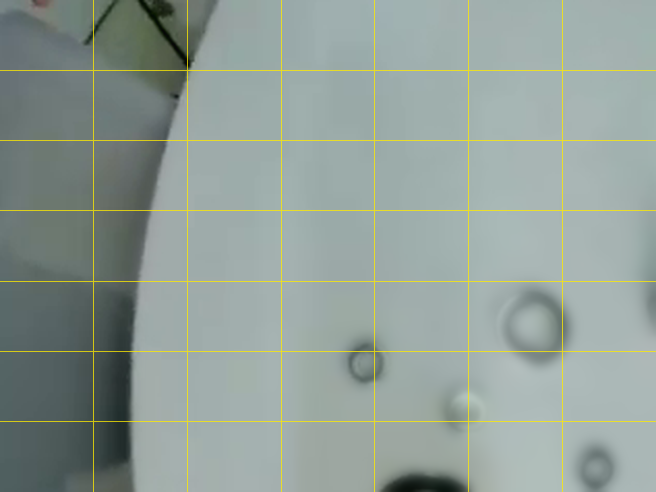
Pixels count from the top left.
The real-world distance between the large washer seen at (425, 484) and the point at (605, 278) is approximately 0.146 metres.
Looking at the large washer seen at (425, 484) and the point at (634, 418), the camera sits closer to the large washer seen at (425, 484).
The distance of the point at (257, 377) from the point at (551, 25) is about 0.305 metres.
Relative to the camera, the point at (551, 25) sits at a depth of 0.265 metres.
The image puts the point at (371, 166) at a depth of 0.243 metres.
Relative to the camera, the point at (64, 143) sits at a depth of 0.242 metres.
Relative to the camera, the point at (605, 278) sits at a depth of 0.188 metres.
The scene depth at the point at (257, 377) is 0.212 metres.
